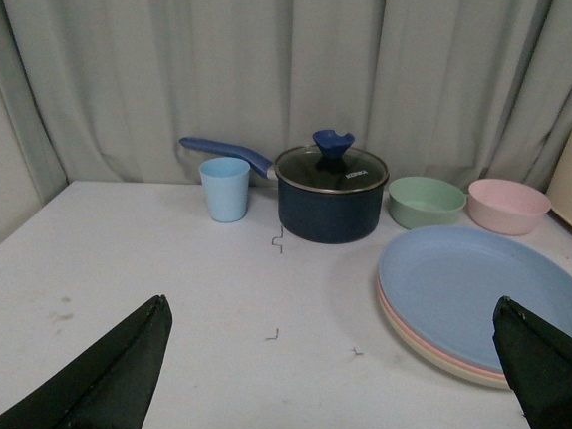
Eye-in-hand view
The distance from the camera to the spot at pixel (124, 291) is 19.2 inches.
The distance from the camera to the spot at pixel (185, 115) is 25.5 inches.
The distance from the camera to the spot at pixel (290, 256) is 21.7 inches.
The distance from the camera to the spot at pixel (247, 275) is 20.3 inches.
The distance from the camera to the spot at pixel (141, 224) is 24.3 inches.
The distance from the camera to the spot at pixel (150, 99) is 24.5 inches.
